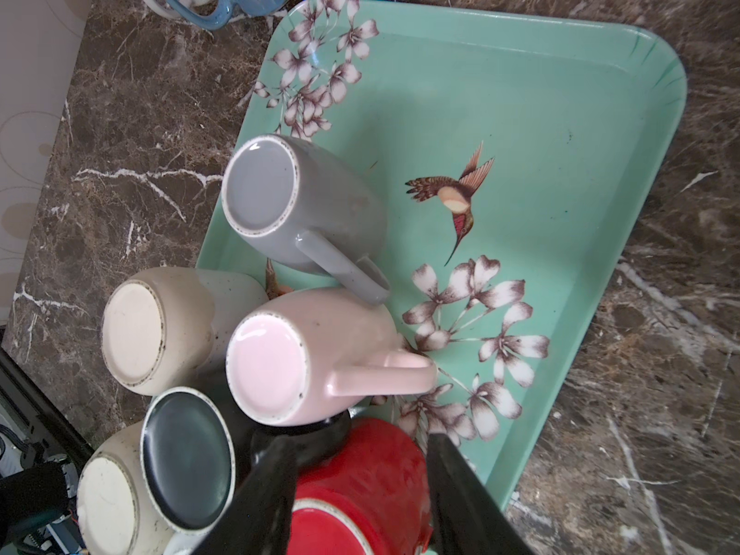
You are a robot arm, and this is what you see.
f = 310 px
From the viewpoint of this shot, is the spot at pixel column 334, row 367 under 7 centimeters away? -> no
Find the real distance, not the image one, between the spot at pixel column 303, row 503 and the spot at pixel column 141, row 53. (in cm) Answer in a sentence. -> Between the spot at pixel column 303, row 503 and the spot at pixel column 141, row 53, the distance is 49.3 centimeters.
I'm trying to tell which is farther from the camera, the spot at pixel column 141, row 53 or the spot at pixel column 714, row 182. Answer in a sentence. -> Of the two, the spot at pixel column 141, row 53 and the spot at pixel column 714, row 182, the farther is the spot at pixel column 141, row 53.
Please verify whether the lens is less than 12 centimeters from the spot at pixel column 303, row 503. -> no
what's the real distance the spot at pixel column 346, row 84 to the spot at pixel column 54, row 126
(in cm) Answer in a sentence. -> The 3D distance between the spot at pixel column 346, row 84 and the spot at pixel column 54, row 126 comes to 51.6 centimeters.
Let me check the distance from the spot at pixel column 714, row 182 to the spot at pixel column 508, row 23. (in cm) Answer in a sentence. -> The straight-line distance between the spot at pixel column 714, row 182 and the spot at pixel column 508, row 23 is 15.3 centimeters.
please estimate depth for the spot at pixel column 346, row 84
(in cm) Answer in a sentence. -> Along the camera's viewing axis, the spot at pixel column 346, row 84 is 26.6 centimeters out.
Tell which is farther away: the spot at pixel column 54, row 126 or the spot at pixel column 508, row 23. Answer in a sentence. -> For the spot at pixel column 54, row 126 versus the spot at pixel column 508, row 23, the deeper object is the spot at pixel column 54, row 126.
